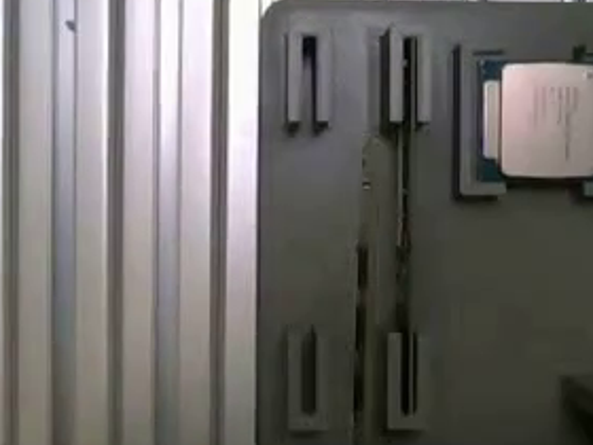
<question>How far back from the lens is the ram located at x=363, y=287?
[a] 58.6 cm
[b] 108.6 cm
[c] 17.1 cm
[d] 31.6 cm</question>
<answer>d</answer>
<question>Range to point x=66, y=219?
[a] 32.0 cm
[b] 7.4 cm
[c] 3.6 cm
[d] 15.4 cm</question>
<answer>a</answer>
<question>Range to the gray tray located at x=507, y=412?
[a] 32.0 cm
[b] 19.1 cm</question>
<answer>a</answer>
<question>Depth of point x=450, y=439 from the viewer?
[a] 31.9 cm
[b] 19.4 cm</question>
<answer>a</answer>
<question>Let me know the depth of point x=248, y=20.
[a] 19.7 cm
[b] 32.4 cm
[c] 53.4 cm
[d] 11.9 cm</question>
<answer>b</answer>
